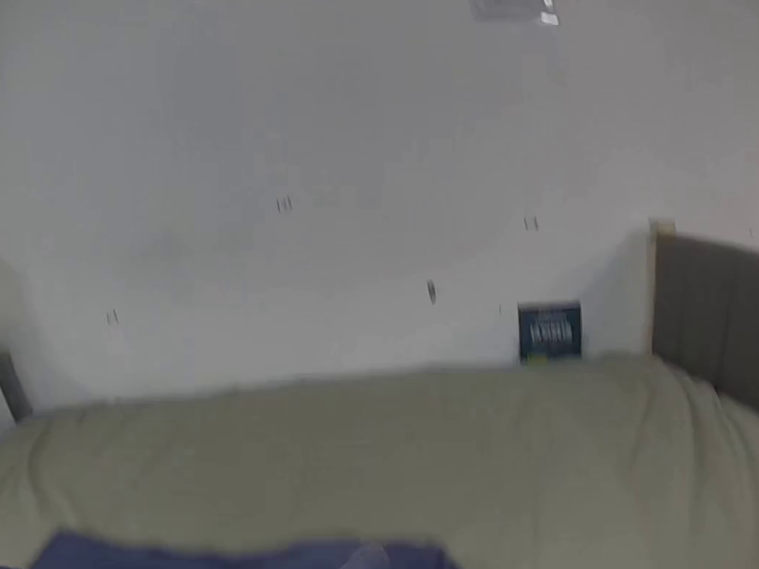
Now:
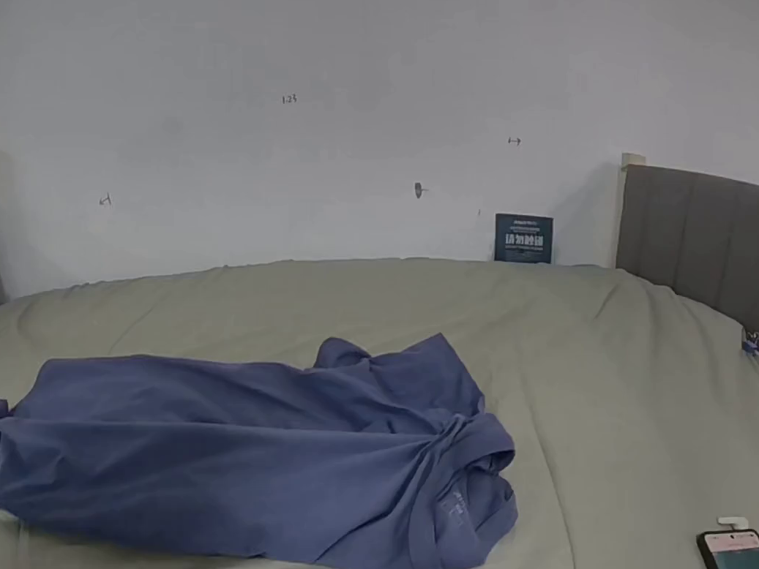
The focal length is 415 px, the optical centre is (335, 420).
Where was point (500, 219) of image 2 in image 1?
[523, 312]
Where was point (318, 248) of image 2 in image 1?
[331, 361]
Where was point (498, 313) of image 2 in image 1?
[518, 470]
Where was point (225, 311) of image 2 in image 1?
[226, 471]
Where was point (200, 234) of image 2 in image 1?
[209, 352]
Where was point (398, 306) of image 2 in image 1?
[407, 466]
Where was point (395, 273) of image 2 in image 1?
[410, 402]
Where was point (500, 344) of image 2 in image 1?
[516, 530]
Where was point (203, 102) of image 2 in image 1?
[196, 213]
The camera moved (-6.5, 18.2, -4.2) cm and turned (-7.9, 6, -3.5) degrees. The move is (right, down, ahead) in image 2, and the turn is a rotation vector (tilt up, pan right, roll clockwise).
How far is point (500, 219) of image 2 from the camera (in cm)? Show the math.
Match in image 1: (523, 312)
Lens distortion: too large to triangulate
Depth by eye ≈ 103.8 cm
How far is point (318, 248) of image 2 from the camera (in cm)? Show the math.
Match in image 1: (331, 361)
Lens distortion: too large to triangulate
Depth by eye ≈ 115.2 cm
